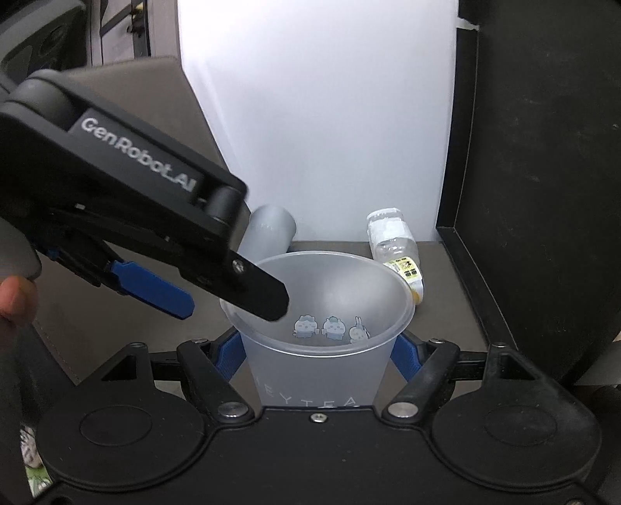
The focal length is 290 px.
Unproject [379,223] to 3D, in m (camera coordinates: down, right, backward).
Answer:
(-0.048, 0.079, -0.374)

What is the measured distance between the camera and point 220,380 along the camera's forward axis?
6.9 centimetres

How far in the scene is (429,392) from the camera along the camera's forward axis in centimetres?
6.2

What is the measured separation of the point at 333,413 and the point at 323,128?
0.39 meters

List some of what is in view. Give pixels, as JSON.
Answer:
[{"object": "frosted plastic cup", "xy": [318, 342]}]

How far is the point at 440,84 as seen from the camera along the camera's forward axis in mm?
313

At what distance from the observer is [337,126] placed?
0.37m

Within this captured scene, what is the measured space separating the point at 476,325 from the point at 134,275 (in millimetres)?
308

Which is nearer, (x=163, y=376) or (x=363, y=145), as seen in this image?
(x=163, y=376)

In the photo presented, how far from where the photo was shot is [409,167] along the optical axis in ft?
1.27

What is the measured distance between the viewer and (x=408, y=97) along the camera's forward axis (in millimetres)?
332

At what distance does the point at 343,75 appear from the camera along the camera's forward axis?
33.0 cm

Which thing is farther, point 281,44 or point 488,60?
point 281,44

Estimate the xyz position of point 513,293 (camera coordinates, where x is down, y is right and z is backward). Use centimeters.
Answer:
(3.7, 21.5, -26.5)

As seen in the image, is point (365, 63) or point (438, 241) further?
point (438, 241)

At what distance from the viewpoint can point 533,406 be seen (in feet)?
0.15

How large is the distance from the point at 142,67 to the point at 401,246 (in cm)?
39.1

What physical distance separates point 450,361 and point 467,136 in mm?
363
